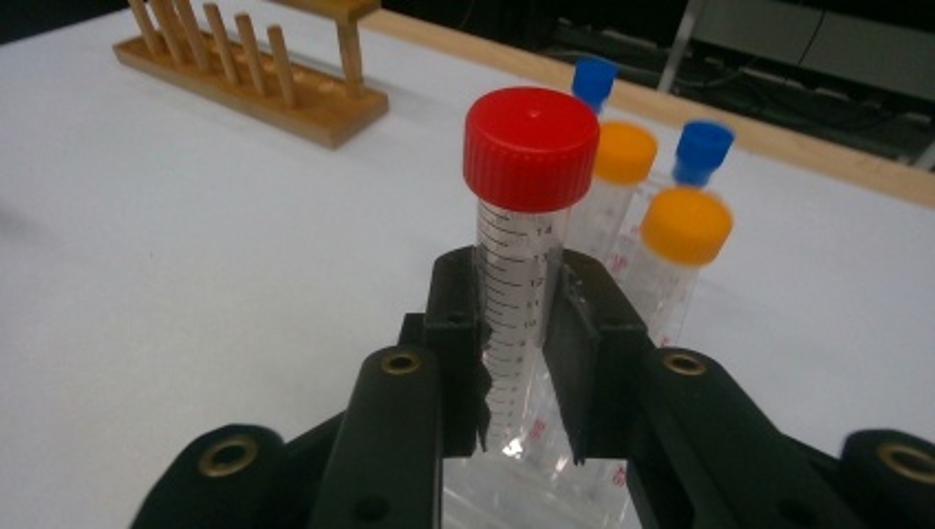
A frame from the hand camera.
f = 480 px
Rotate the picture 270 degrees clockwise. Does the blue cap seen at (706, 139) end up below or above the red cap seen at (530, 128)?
above
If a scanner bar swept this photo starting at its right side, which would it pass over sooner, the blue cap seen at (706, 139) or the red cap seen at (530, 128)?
the blue cap
